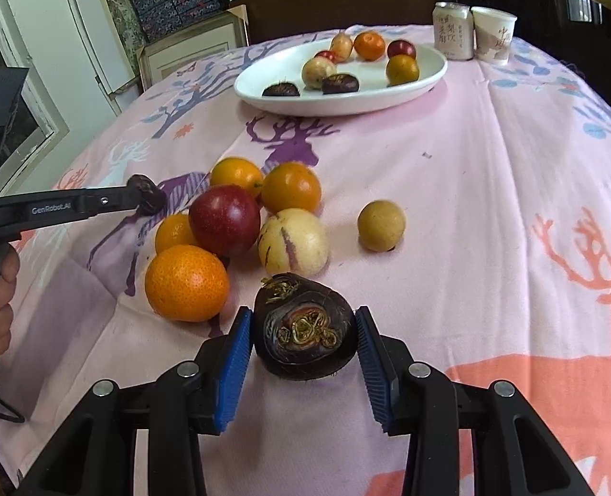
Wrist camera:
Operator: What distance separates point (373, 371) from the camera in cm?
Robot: about 8.6 cm
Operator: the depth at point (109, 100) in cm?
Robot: about 110.6 cm
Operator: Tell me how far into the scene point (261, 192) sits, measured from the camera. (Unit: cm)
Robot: about 18.6 cm
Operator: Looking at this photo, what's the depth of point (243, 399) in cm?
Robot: about 12.8 cm
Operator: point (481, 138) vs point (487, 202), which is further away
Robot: point (481, 138)
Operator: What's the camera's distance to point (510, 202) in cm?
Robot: about 16.2 cm
